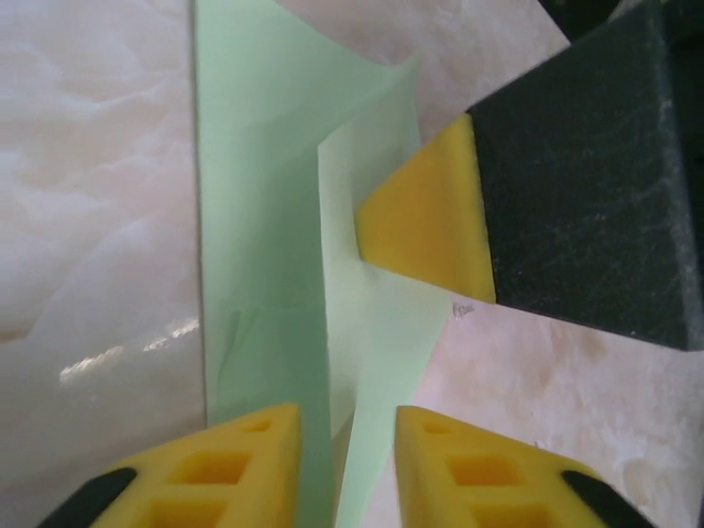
Query: Tell me how far it is between the point at (85,239) and the point at (501,217). In cm, please.
Result: Just about 8.3 centimetres.
Query: Quick sanity check: the point at (85,239) more than 6 centimetres out from the camera?
Result: yes
Query: As seen in the photo, which lies farther from the camera: the point at (393,125) or the point at (262,482)?
Result: The point at (393,125) is the farther one.
Query: Tell me the distance from the viewpoint to the point at (492,216). In cm, please.
Result: It's about 7.4 centimetres away.
Query: how far apart the point at (98,321) and the point at (393,125)
In cm, please.
Result: Roughly 12.5 centimetres.
Query: Based on this photo, what's the distance between the point at (492,216) and the point at (262,482) (cm)?
Result: Best guess: 5.5 centimetres.
Query: What's the camera's distance to the point at (98,321) (cm)?
Result: It's about 8.9 centimetres away.
